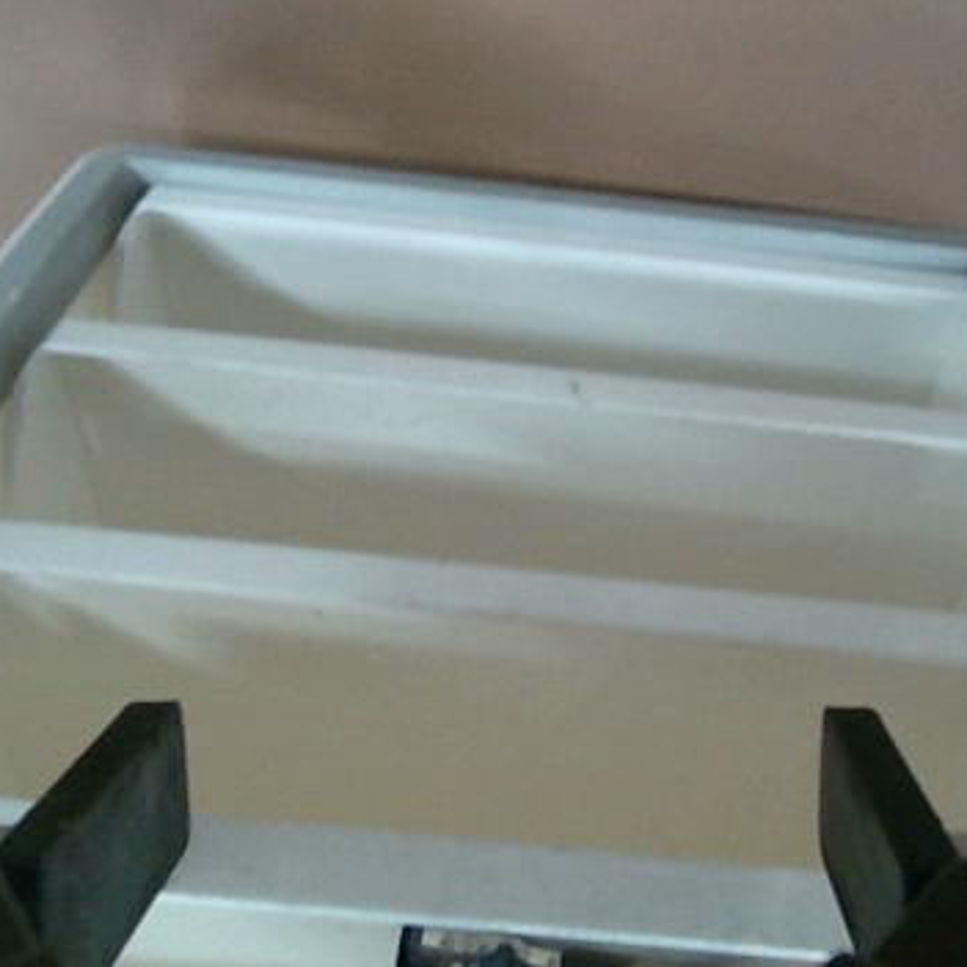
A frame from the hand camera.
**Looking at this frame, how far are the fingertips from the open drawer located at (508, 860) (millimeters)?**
It measures 14 millimeters.

